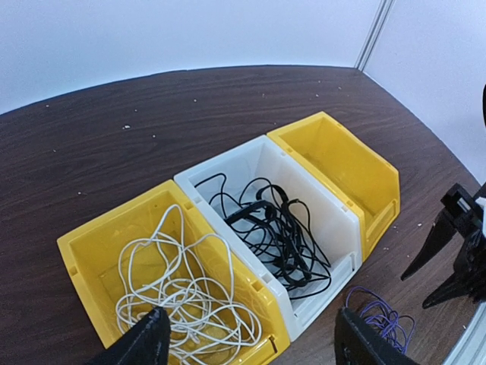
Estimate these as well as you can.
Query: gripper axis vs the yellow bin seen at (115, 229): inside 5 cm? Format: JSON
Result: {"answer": false}
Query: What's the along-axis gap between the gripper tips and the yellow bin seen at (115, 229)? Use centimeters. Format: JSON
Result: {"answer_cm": 10.3}
